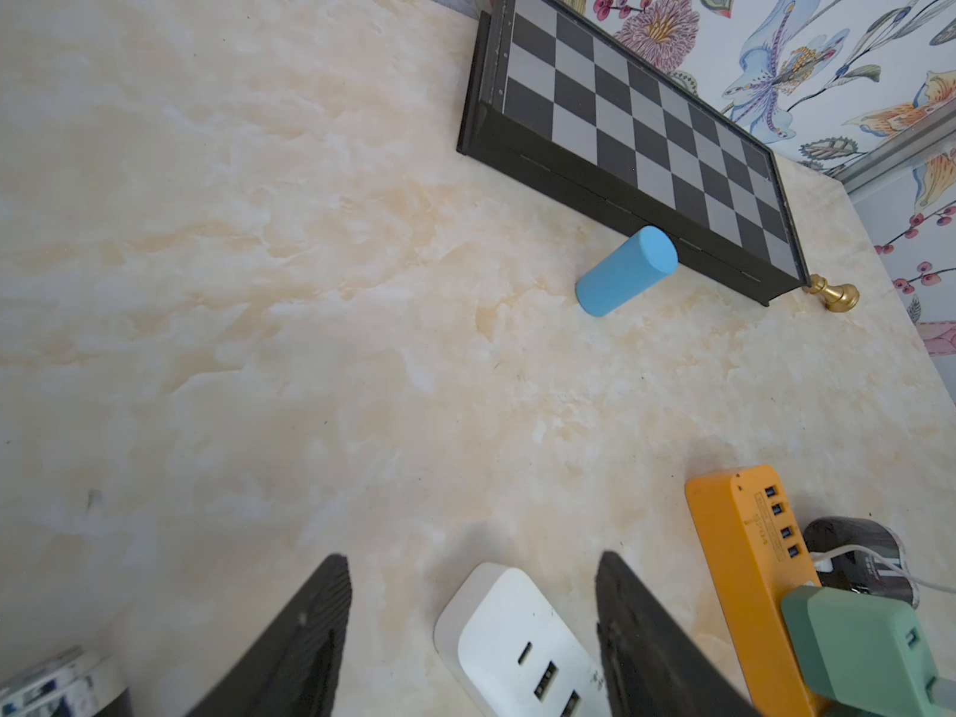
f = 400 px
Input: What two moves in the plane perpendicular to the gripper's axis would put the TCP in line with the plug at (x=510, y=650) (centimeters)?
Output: You'd move 1.3cm to the right and 7.7cm down.
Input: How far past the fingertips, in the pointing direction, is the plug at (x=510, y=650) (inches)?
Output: Roughly 1.0in.
